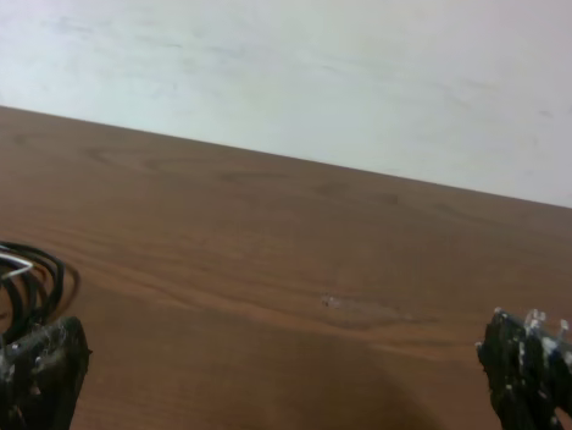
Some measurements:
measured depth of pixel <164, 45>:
22.4 inches
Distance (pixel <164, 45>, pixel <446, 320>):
20.2 inches
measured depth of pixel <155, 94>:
23.9 inches
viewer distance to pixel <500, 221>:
21.3 inches
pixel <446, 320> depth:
14.1 inches
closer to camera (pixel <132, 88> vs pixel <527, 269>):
pixel <527, 269>
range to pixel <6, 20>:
22.8 inches
